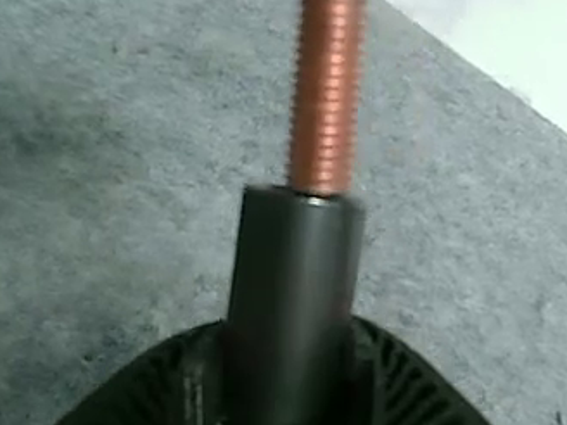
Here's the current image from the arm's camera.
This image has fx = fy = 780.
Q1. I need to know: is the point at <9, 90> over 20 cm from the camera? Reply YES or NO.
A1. YES

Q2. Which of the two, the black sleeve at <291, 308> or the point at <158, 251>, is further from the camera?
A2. the point at <158, 251>

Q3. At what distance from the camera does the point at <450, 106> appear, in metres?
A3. 0.427 m

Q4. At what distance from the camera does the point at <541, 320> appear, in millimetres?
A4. 316 mm

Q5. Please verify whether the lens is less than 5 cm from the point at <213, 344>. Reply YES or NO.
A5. NO

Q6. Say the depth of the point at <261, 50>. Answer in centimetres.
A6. 39.7 cm

